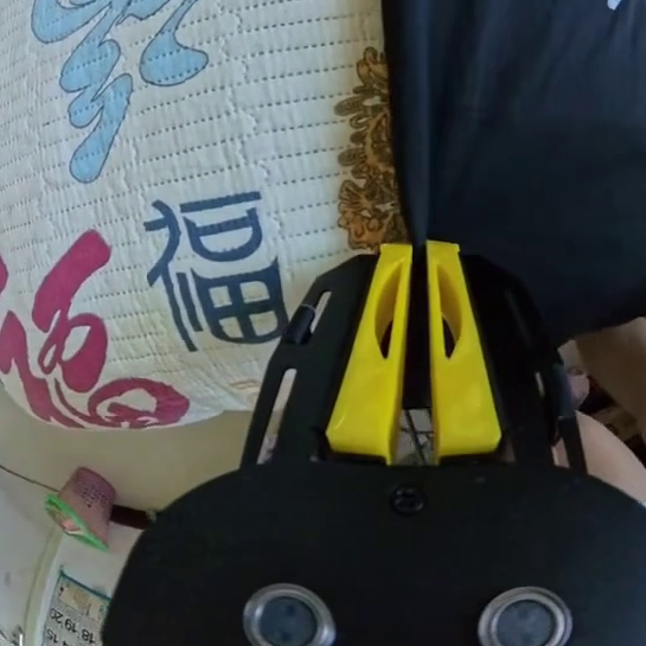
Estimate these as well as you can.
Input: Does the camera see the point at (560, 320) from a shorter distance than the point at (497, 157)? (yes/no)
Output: no
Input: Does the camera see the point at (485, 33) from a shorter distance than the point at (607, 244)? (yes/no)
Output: yes
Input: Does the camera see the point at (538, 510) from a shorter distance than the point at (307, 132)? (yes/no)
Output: yes
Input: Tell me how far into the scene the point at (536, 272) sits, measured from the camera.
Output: 6.6 inches
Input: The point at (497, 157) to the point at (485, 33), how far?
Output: 2.6 inches
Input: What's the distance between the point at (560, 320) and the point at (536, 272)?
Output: 1.9 inches
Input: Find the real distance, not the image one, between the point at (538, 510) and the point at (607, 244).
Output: 7.8 inches
